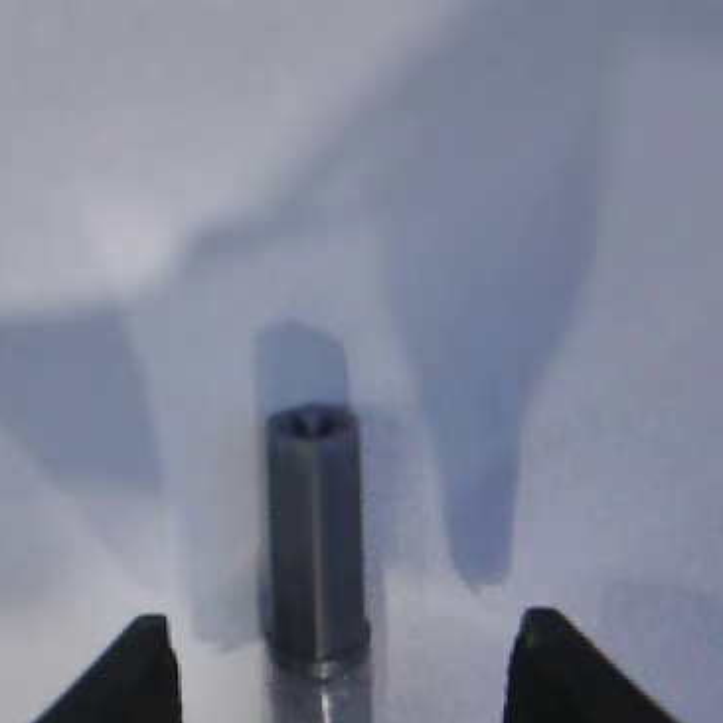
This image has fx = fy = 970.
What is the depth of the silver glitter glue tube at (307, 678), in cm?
12.6
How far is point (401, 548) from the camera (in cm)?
13.1
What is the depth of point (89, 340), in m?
0.120
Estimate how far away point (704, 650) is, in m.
0.136
